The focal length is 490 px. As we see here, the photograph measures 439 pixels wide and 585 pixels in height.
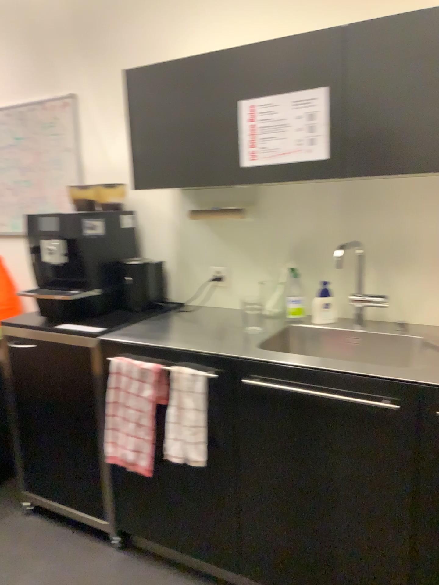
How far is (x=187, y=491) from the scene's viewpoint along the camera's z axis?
174 cm

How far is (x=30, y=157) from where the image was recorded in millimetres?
2654

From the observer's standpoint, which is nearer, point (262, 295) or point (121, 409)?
point (121, 409)

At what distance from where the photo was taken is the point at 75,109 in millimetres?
2465

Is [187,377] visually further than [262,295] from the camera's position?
No

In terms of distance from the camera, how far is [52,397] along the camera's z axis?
202 centimetres

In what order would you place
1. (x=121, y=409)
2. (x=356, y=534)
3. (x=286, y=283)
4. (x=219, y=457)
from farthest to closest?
(x=286, y=283), (x=121, y=409), (x=219, y=457), (x=356, y=534)

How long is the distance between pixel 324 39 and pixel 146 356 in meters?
1.18

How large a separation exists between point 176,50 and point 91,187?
0.73 m

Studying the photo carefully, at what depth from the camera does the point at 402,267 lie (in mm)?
1826

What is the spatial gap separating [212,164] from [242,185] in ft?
1.00

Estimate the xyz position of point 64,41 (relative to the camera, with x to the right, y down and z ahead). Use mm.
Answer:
(-768, -1218, 2436)

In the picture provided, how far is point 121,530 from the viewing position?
6.50 feet

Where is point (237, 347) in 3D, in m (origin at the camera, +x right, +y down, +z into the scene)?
(0.06, 0.21, 1.64)

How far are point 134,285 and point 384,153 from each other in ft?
3.83

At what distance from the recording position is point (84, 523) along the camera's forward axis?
209 centimetres

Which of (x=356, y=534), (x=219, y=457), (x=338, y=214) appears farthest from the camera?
(x=338, y=214)

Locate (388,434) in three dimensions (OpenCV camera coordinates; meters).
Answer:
(0.47, 0.41, 1.34)

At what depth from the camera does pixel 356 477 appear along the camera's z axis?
1408 millimetres

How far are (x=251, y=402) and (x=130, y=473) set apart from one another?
66 cm

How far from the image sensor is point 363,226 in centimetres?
187

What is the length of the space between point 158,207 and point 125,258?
311 millimetres
